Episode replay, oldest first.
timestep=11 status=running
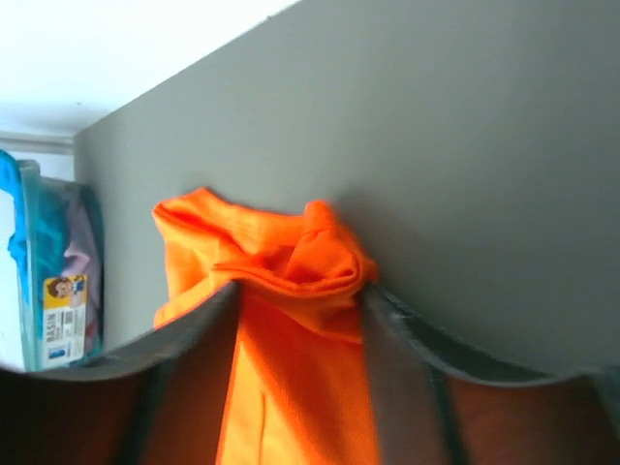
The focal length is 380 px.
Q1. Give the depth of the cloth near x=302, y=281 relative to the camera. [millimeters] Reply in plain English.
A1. Somewhere near 150 millimetres.

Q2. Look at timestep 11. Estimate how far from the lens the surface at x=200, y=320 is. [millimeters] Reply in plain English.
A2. Its depth is about 100 millimetres.

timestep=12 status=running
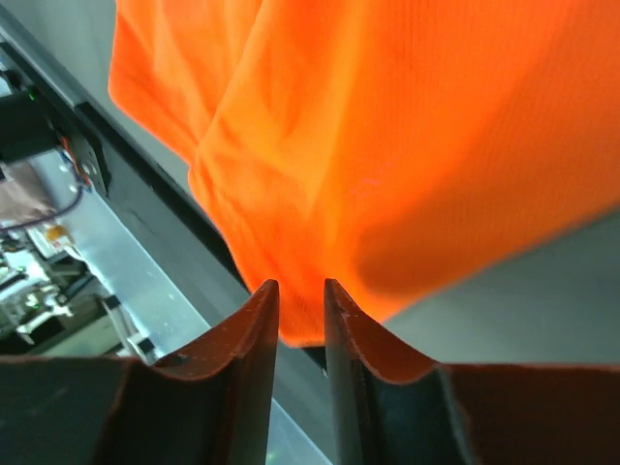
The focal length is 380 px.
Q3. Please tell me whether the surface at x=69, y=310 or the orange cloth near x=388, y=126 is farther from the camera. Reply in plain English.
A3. That's the surface at x=69, y=310.

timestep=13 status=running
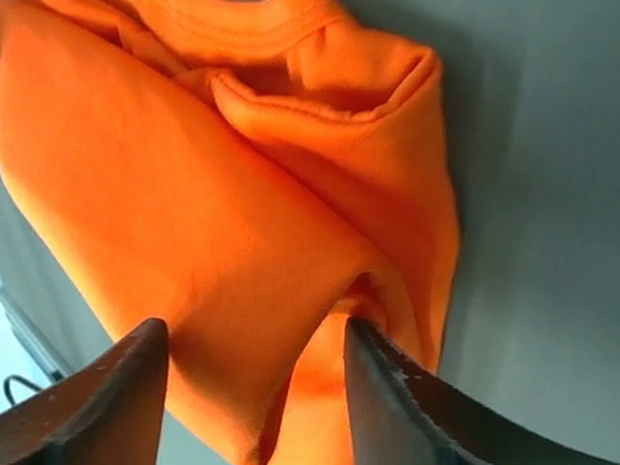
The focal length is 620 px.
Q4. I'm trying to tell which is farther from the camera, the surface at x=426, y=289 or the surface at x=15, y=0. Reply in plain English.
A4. The surface at x=15, y=0 is the farther one.

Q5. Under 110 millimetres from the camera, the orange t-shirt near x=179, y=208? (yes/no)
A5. No

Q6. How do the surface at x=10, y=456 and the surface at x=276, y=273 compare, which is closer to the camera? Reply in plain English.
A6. It's the surface at x=10, y=456.

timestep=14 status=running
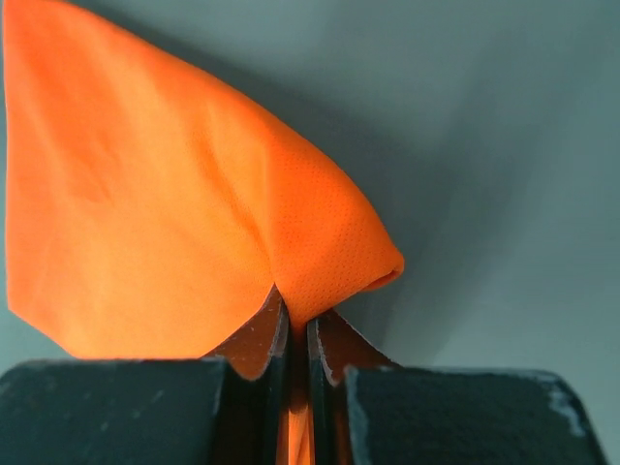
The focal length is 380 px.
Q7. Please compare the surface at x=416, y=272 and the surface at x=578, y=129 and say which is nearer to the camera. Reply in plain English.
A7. The surface at x=578, y=129 is in front.

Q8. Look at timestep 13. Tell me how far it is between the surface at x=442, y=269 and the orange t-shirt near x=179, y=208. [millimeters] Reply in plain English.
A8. Roughly 69 millimetres.

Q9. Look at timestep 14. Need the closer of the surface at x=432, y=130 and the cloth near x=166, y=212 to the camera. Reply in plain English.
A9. The surface at x=432, y=130 is the nearer one.

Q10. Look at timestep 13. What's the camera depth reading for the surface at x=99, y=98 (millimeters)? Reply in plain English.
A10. It's roughly 190 millimetres from the lens.

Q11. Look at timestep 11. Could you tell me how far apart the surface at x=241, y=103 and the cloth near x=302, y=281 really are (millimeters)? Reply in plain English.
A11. Close to 117 millimetres.

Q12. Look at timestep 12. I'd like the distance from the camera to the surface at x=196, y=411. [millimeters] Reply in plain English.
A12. The depth is 48 millimetres.

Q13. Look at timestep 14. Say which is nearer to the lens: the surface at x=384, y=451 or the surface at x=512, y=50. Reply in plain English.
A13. Should be the surface at x=384, y=451.

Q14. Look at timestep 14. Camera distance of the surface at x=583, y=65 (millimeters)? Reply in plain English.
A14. Roughly 129 millimetres.

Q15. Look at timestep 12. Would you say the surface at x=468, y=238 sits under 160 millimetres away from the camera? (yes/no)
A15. Yes

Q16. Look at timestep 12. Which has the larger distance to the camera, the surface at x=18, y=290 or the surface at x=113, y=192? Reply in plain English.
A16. Farther: the surface at x=18, y=290

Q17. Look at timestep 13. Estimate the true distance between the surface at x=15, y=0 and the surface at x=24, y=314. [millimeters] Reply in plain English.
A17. Somewhere around 634 millimetres.

